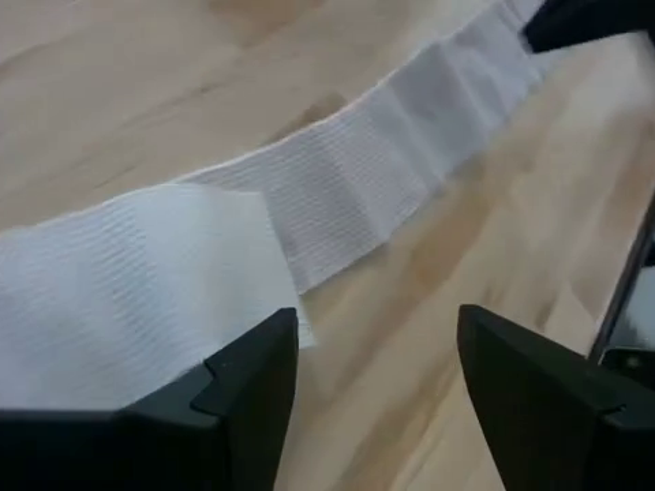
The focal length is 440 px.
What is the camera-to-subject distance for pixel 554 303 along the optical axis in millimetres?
320

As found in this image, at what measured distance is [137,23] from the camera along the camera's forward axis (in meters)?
0.205

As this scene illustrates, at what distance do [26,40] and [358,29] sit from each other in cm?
17.7

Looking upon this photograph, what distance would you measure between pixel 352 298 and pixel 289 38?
148mm

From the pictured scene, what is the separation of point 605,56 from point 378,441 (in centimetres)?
44.3

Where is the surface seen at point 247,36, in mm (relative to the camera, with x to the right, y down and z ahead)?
(-42, -110, 234)

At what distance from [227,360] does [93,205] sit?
138 millimetres

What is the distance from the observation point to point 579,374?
0.069m

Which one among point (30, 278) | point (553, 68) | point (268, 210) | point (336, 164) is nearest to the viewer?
point (30, 278)

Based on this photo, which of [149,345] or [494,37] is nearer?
[149,345]

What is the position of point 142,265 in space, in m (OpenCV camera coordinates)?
(-0.077, 0.008, 0.186)

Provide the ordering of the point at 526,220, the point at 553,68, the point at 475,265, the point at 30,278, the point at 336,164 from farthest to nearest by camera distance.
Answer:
the point at 553,68
the point at 526,220
the point at 475,265
the point at 336,164
the point at 30,278

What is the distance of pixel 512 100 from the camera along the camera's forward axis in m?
0.343

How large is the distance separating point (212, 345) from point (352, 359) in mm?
73

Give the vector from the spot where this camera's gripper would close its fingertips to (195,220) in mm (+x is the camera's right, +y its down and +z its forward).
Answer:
(-72, -32, 92)

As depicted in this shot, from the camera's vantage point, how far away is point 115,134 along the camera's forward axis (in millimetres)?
191

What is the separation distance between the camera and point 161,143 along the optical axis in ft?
0.656

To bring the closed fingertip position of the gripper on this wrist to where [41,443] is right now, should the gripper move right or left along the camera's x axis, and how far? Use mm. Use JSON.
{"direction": "left", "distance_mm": 35}

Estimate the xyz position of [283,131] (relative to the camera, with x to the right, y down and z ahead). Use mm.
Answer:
(-23, -60, 233)

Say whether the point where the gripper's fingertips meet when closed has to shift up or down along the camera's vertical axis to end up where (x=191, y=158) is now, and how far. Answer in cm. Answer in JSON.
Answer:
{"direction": "up", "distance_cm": 6.0}

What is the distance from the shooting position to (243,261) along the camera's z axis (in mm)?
208

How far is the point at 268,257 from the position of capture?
215mm

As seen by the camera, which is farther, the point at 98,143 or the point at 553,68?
the point at 553,68

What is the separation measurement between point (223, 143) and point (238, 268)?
6.1 cm

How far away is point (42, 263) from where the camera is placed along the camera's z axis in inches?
6.62

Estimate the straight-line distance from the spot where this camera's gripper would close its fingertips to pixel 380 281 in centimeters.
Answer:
13.7

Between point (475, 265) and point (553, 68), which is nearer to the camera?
point (475, 265)
